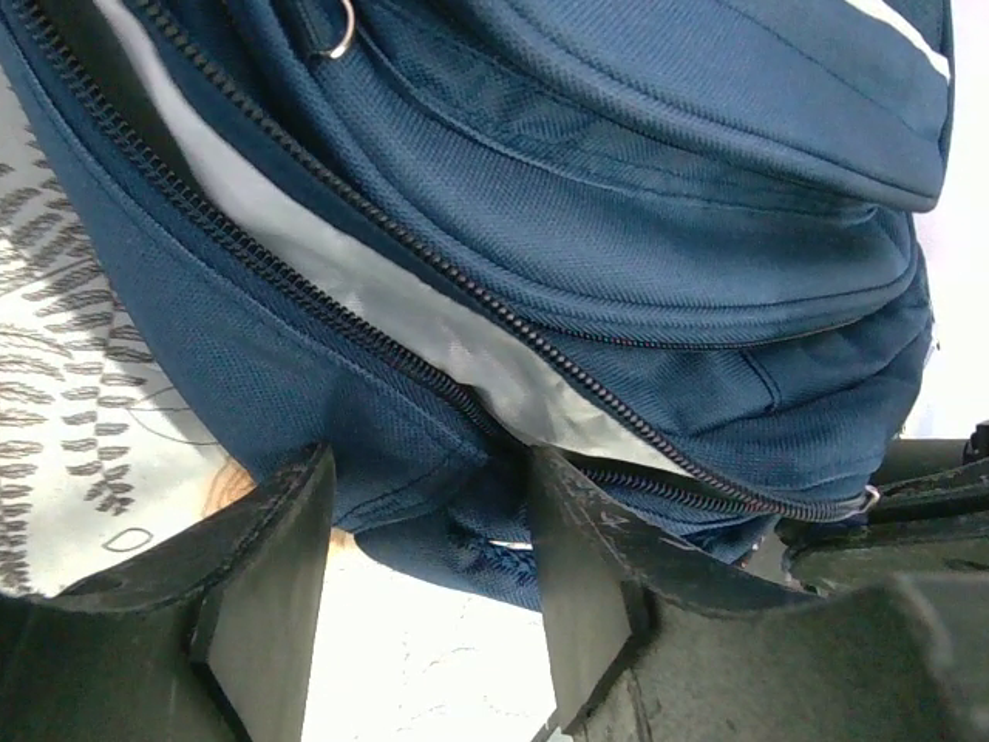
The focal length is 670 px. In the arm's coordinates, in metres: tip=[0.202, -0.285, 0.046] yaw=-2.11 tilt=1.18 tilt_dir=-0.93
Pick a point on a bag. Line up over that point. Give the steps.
Bag: pixel (648, 203)
Spot straight below the gripper: (432, 461)
Offset right in the image ≈ 0.026 m
Offset up in the image ≈ 0.055 m
Image right, in the arm's axes = (cos(yaw), sin(yaw)) = (cos(-2.11), sin(-2.11)) = (-0.513, -0.858)
Image up, in the arm's axes = (-sin(yaw), cos(yaw)) = (0.858, -0.513)
Move = offset right * image right + offset up * image up = 0.026 * (-0.513, -0.858) + 0.055 * (0.858, -0.513) = (0.034, -0.051) m
Goal = tip + move = (0.202, -0.285) + (0.034, -0.051) = (0.236, -0.336) m
Distance to move = sqrt(0.034^2 + (-0.051)^2) = 0.061 m
Lined up before moving (within 0.02 m)? 0.061 >= 0.02, so no
